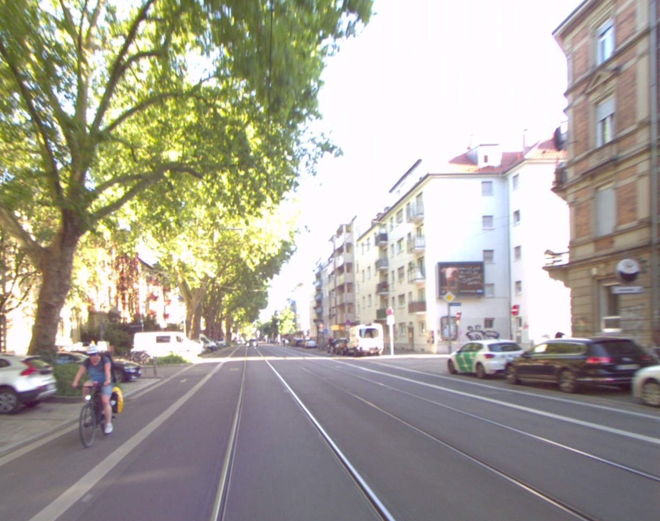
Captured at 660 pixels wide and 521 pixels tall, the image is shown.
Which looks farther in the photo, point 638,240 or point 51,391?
point 638,240

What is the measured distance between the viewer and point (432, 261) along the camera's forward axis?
41821 millimetres

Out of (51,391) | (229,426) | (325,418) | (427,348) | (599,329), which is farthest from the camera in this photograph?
(427,348)

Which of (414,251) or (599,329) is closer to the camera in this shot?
(599,329)

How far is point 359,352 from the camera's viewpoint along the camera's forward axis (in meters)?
37.9

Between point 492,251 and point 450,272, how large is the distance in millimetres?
4034

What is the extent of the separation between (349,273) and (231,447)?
6273cm

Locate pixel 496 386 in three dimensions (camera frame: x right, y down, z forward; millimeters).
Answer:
(5562, 4405, 17399)

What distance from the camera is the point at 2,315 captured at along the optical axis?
29.4m

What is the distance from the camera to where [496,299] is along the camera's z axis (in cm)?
4152

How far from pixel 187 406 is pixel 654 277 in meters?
17.5

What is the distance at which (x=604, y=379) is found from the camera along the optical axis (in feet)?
43.1

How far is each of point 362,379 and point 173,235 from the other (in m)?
22.1

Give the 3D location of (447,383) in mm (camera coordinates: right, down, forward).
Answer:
(4064, 4454, 17807)

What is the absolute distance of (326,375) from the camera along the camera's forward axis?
68.1ft

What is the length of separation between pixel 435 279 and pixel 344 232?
3078cm

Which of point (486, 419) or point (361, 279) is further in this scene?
point (361, 279)

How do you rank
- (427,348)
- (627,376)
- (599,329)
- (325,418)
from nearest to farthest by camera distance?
(325,418) < (627,376) < (599,329) < (427,348)

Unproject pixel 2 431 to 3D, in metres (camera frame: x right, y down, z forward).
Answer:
(-6.90, 3.52, 8.90)

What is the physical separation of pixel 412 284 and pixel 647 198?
26.1 metres

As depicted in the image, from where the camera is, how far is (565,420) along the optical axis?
33.5ft

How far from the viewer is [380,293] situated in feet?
177

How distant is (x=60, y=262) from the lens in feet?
46.9
